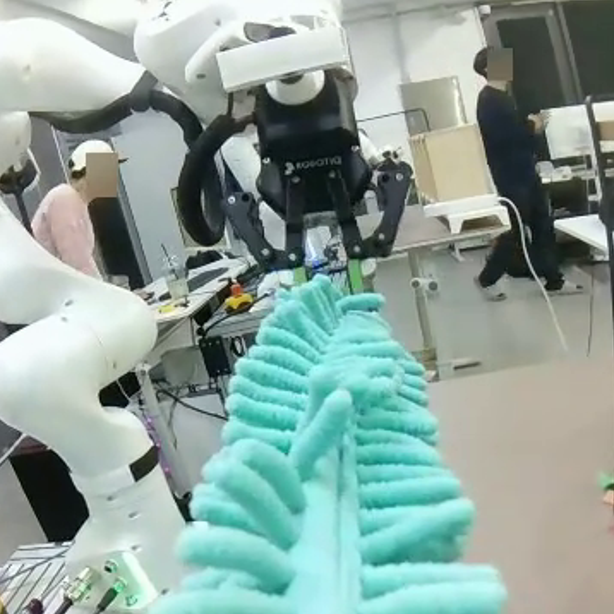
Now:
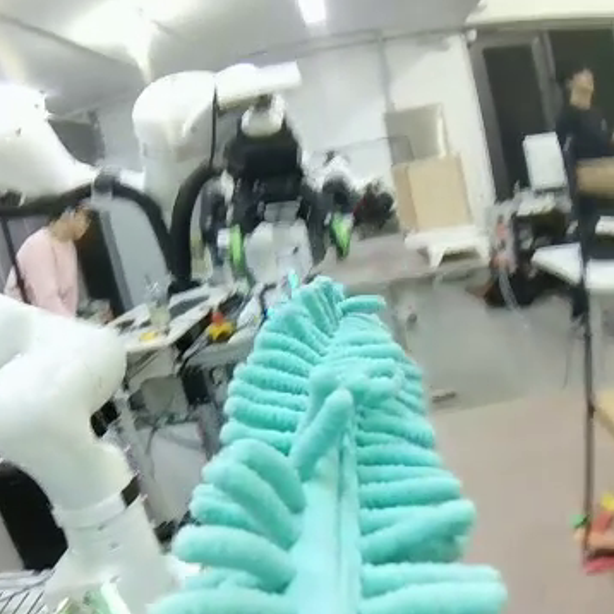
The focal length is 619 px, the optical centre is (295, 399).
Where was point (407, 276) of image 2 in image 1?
[427, 245]
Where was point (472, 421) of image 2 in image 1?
[497, 385]
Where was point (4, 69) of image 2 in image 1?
hidden
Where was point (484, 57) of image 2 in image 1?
[498, 30]
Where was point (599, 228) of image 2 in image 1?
out of view
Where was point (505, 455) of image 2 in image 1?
[531, 419]
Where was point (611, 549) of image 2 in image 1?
out of view
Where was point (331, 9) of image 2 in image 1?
out of view
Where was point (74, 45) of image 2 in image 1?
[86, 22]
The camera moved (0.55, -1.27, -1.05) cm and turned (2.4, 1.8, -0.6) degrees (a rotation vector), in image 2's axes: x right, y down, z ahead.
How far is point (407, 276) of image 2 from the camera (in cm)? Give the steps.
In image 1: (427, 245)
Lens distortion: small
With the camera's turn undone = (427, 245) rotated by (-2.4, -1.8, 0.6) degrees = (407, 274)
Shift in y = 274 − 276 = -2 px, too small to triangulate
Estimated depth ≈ 197.3 cm
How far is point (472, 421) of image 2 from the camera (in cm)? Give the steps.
In image 1: (497, 385)
Lens distortion: too large to triangulate
Estimated depth ≈ 86.5 cm
